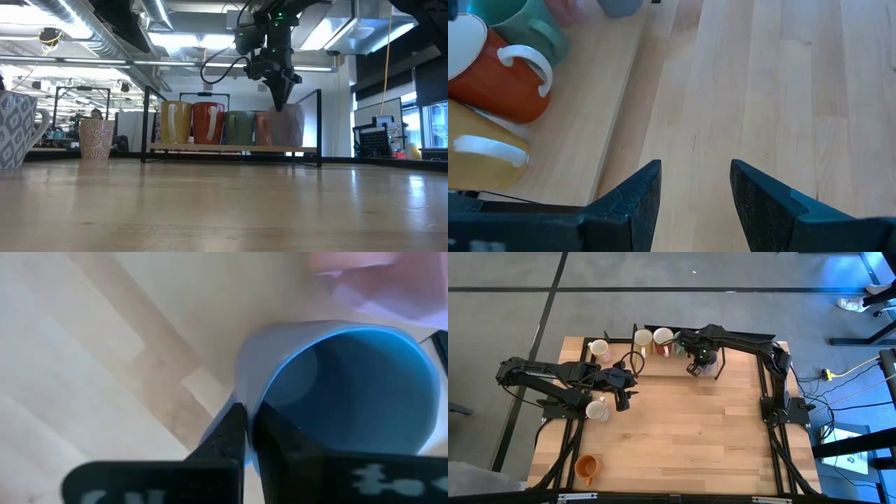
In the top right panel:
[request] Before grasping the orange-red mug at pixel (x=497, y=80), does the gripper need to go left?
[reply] Yes.
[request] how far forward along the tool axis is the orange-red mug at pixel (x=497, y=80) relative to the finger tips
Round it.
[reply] Approx. 15 cm.
